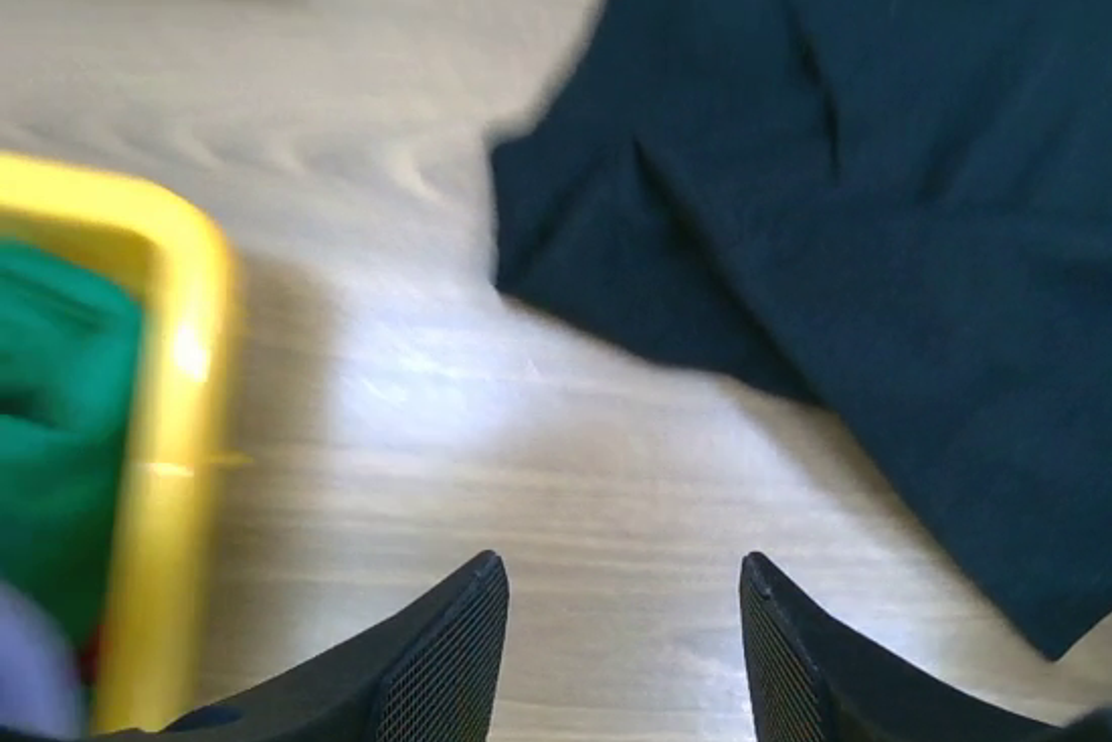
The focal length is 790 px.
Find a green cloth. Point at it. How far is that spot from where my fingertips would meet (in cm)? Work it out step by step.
Where the fingertips would meet: at (618, 572), depth ~ 14.9 cm
Green cloth: at (51, 433), depth ~ 16.9 cm
Forward = object depth - fingertip depth = 16.9 - 14.9 = 2.0 cm
Right of the fingertips ~ -12.3 cm
Down from the fingertips ~ -2.7 cm
Distance = sqrt(forward**2 + right**2 + down**2) = sqrt(2.0**2 + (-12.3)**2 + (-2.7)**2) = 12.8 cm
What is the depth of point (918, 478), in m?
0.259
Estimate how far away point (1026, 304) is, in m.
0.270
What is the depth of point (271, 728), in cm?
7.1
